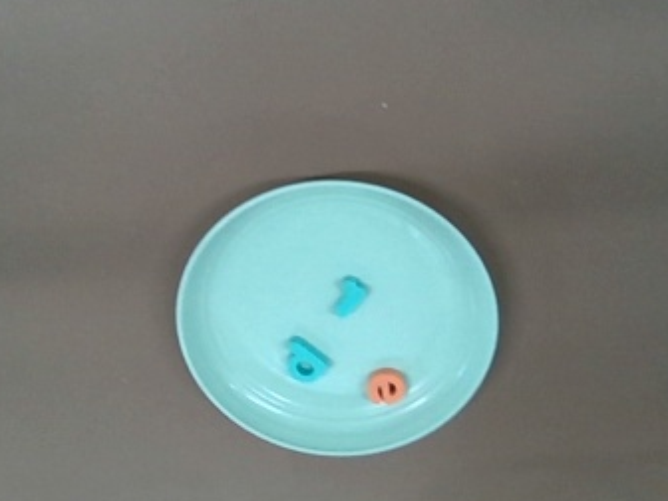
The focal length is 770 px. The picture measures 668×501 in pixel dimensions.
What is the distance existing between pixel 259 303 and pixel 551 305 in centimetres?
18.5

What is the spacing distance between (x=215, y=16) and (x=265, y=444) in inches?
11.78

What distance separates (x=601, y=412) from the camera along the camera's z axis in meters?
0.522

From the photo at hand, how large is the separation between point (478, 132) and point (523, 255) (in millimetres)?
84

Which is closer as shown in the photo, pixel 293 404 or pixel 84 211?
pixel 84 211

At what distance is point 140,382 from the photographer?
1.756 feet

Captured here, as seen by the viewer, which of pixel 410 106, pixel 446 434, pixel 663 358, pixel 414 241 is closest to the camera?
pixel 410 106

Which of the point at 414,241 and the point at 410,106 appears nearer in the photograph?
the point at 410,106

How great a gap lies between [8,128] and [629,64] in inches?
14.05

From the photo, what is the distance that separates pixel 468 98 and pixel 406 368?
0.182 m

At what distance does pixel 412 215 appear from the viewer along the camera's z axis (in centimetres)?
45.7

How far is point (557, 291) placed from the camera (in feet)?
1.587

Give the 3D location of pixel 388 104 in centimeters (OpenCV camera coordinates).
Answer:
(3.0, -8.2, 43.8)

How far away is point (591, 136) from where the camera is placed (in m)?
0.441

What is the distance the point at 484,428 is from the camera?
0.534 meters

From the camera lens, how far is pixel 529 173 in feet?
1.482

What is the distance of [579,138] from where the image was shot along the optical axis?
17.38 inches

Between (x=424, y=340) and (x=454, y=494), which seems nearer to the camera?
(x=424, y=340)

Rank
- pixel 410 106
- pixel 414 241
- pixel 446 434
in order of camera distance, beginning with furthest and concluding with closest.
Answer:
pixel 446 434
pixel 414 241
pixel 410 106

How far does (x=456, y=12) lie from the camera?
1.362 feet

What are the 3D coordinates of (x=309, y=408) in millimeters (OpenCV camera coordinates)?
(-17, 109, 525)

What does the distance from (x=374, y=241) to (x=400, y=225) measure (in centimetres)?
1.9

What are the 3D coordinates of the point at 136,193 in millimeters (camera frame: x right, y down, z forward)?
(-122, -35, 471)
